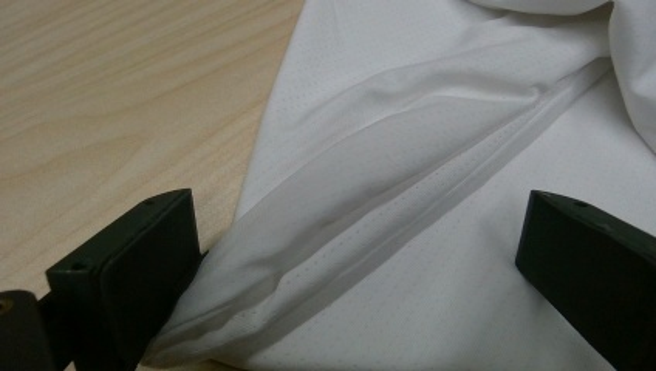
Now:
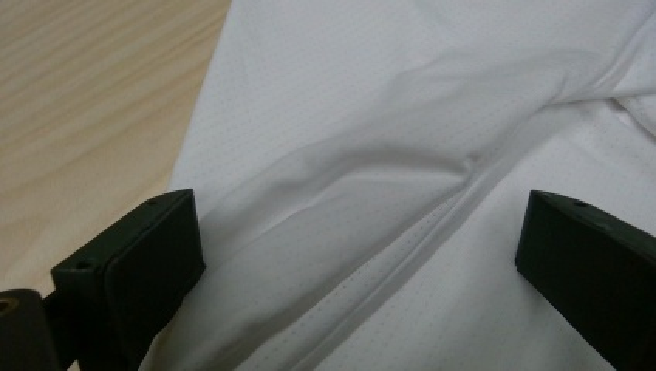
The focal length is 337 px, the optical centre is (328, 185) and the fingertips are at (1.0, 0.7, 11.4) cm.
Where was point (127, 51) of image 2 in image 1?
[216, 6]
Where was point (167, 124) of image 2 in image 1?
[254, 67]
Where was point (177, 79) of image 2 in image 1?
[262, 32]
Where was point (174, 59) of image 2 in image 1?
[259, 15]
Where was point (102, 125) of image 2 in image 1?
[194, 65]
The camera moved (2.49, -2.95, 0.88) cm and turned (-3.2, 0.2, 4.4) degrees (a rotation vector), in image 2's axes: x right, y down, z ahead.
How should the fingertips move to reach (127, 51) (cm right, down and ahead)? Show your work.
Same point in image 1: (216, 6)
Lens distortion: small
Without the rotation = (216, 6) rotated by (3.2, -0.2, -4.4) degrees = (197, -10)
Parallax in x = 197 - 127 = 70 px
Pixels from centre = 197 - 328 = -131 px
Depth = (focal length × move right - pixels from centre × move ahead) / parallax = (337 × 2.49 - (-131) × 0.88) / 70 = (839.13 - (-115.28)) / 70 = 954.41 / 70 = 13.6 cm
Right of the camera = (x - centre x) × depth / focal length = (127 - 328) × 13.6 / 337 = -8.1 cm
Down from the camera = (y - centre y) × depth / focal length = (51 - 185) × 13.6 / 337 = -5.4 cm
Offset = (right, down, depth) - fingertips = (-8.1, -5.4, 13.6) - (1.0, 0.7, 11.4) = (-9.1, -6.1, 2.2) cm
Between the fingers? no
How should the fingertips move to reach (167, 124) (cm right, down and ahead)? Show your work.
Same point in image 1: (254, 67)
Lens distortion: small
Without the rotation = (254, 67) rotated by (3.2, -0.2, -4.4) degrees = (241, 52)
Parallax in x = 241 - 167 = 74 px
Pixels from centre = 241 - 328 = -87 px
Depth = (focal length × move right - pixels from centre × move ahead) / parallax = (337 × 2.49 - (-87) × 0.88) / 74 = (839.13 - (-76.56)) / 74 = 915.69 / 74 = 12.4 cm
Right of the camera = (x - centre x) × depth / focal length = (167 - 328) × 12.4 / 337 = -5.9 cm
Down from the camera = (y - centre y) × depth / focal length = (124 - 185) × 12.4 / 337 = -2.2 cm
Offset = (right, down, depth) - fingertips = (-5.9, -2.2, 12.4) - (1.0, 0.7, 11.4) = (-6.9, -2.9, 1.0) cm
Between the fingers? no
